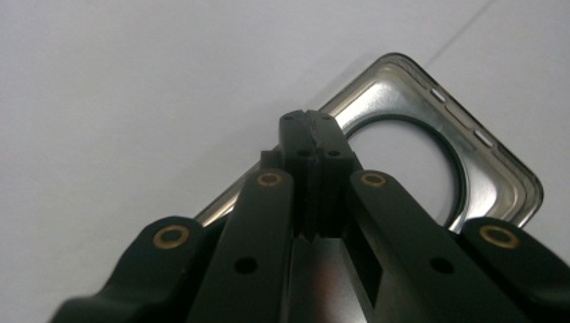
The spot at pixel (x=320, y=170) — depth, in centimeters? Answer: 8 cm.
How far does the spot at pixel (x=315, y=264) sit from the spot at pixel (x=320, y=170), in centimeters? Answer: 4 cm.
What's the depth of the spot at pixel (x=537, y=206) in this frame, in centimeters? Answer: 12 cm.
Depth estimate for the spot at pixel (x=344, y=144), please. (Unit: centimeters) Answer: 9 cm.
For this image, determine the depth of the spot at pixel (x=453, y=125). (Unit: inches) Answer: 5 in.
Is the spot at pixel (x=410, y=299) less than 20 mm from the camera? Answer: No.
